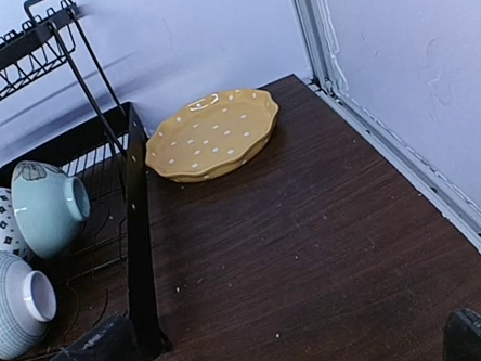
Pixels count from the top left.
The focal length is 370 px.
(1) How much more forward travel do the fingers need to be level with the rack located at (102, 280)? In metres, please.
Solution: approximately 0.186 metres
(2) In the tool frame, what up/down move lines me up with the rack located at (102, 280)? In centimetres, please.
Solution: 17.6 centimetres down
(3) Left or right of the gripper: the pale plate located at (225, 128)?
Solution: left
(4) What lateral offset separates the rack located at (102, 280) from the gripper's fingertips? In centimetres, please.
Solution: 19.1 centimetres left
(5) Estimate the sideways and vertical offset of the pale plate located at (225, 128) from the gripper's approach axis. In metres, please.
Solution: 0.081 metres left; 0.091 metres down
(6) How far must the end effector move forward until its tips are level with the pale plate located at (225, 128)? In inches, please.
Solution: approximately 15.6 inches
